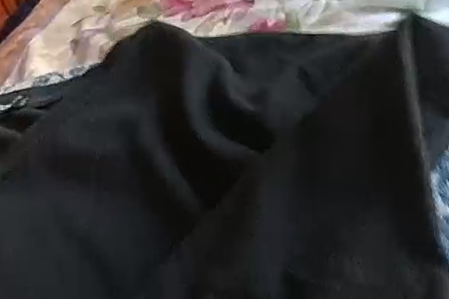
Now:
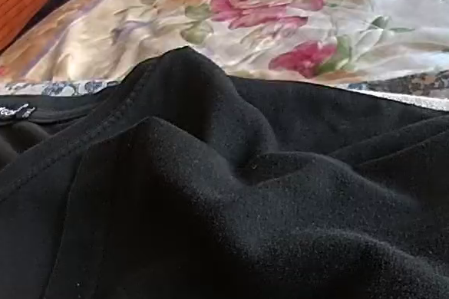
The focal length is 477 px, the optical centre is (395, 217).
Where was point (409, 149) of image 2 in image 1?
[342, 63]
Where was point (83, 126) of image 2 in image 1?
[74, 99]
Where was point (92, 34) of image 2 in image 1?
[52, 47]
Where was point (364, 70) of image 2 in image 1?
hidden
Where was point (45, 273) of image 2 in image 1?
[67, 209]
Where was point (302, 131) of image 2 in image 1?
[255, 65]
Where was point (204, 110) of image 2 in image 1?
[178, 65]
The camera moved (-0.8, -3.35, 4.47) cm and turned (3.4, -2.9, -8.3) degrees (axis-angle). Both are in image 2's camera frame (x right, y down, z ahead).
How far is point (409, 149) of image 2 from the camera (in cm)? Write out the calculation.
Match in image 1: (342, 63)
Lens distortion: too large to triangulate
Estimated depth ~ 15.4 cm
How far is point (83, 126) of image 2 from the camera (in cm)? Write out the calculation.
Match in image 1: (74, 99)
Lens distortion: too large to triangulate
Estimated depth ~ 17.3 cm
